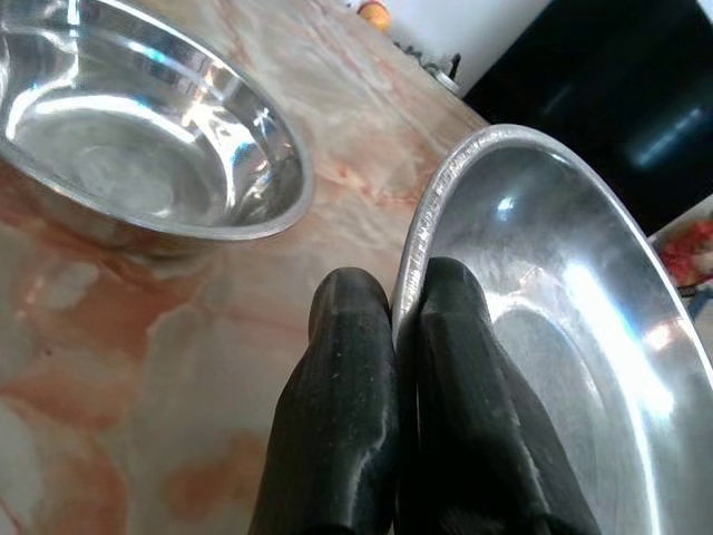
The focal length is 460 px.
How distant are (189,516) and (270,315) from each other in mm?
91

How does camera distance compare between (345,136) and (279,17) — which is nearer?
(345,136)

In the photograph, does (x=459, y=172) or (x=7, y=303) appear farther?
(x=7, y=303)

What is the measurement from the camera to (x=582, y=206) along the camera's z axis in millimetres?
178

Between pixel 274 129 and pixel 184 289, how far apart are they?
0.092 m

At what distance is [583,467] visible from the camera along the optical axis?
0.166m

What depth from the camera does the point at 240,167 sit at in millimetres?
227

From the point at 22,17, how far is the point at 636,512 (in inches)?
11.79

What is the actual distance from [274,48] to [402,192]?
0.187 meters

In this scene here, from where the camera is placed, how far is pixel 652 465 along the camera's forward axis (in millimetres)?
187

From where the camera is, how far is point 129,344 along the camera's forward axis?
0.162 meters

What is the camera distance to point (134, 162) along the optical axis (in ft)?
0.682

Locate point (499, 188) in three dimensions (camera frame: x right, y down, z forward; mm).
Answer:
(48, -27, 156)

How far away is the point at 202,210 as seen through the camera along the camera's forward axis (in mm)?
215

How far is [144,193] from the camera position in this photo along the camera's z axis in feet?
0.664

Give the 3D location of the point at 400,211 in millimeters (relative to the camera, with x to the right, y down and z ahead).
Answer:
(32, -46, 368)

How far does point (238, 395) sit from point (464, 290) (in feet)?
0.399

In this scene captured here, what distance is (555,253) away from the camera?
0.618 feet

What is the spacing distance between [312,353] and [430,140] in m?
0.515

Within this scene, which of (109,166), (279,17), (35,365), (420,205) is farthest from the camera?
(279,17)

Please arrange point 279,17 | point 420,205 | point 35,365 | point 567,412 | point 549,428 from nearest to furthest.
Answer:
point 549,428 → point 420,205 → point 35,365 → point 567,412 → point 279,17

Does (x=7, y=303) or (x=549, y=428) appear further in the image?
(x=7, y=303)

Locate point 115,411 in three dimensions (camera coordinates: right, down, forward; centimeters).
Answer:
(-7.9, 4.6, 14.6)
